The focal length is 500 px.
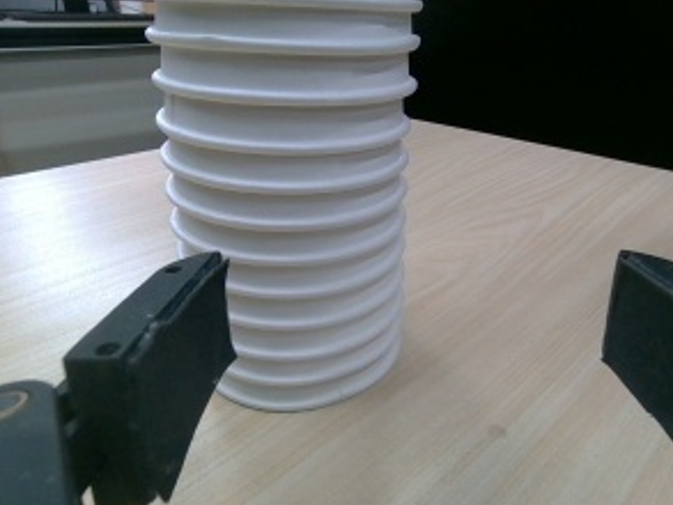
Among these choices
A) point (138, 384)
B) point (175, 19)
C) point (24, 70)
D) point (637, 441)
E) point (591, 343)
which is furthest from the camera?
point (24, 70)

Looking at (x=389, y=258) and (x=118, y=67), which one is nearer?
(x=389, y=258)

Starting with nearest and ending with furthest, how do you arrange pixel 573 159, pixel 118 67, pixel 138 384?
1. pixel 138 384
2. pixel 573 159
3. pixel 118 67

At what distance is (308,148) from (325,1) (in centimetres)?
3.8

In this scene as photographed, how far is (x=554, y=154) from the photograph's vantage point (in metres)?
0.50

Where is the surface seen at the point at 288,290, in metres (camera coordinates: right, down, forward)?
(-0.015, 0.012, 0.164)

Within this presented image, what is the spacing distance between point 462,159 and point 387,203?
13.28 inches

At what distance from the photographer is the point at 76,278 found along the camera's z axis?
0.28 metres

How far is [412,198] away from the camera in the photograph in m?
0.38

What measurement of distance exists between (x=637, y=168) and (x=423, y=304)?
1.100 ft

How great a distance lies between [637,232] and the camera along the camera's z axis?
0.32 metres

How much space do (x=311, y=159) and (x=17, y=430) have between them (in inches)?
4.14

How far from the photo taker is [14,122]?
1.38 m

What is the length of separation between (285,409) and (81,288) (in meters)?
0.15

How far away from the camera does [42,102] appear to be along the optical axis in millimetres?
1404

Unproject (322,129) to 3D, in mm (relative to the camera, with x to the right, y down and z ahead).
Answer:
(-4, -35, 144)

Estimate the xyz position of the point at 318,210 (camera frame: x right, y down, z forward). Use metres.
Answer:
(-0.005, -0.013, 0.155)

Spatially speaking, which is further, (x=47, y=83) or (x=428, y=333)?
(x=47, y=83)

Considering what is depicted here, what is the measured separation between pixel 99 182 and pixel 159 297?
1.272ft

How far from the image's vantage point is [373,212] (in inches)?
6.48

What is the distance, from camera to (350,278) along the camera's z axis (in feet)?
0.56

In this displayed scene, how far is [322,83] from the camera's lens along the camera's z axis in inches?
5.42

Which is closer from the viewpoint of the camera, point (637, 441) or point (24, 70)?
point (637, 441)
